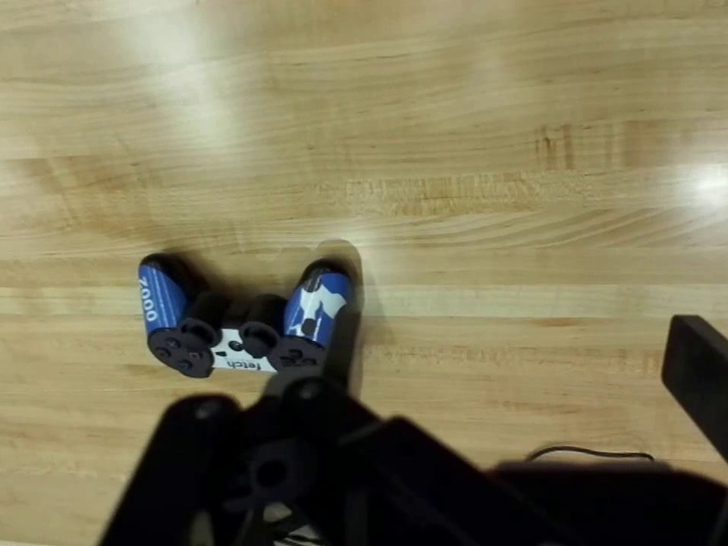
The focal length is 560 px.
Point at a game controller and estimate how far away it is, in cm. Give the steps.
Pixel: (266, 332)
Edges: (143, 315), (337, 315)
Size in pixels = 337 − 143 = 194 px
Real size ≈ 13.7 cm
Depth = focal length × real size / size in pixels = 560 × 13.7 / 194 = 39.5 cm
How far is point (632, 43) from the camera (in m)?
0.281
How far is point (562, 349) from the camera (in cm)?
38.7
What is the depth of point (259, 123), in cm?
33.7
